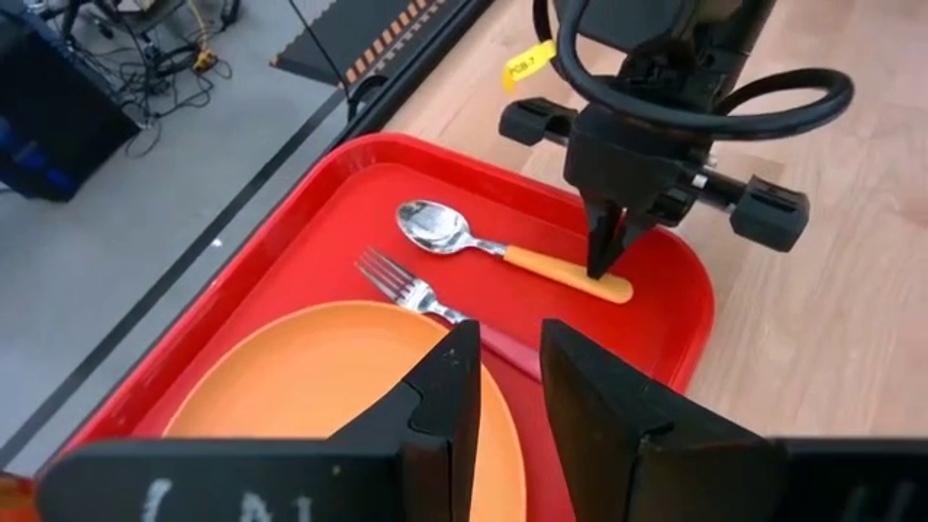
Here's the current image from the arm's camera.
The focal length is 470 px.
Operator: Rotate the picture 90 degrees clockwise: which edge, top or bottom, is the plate at (324,361) now closer to?
Robot: top
Operator: Is 'go right' good advice for getting the gripper to the orange handle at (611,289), judging by the camera view?
Robot: yes
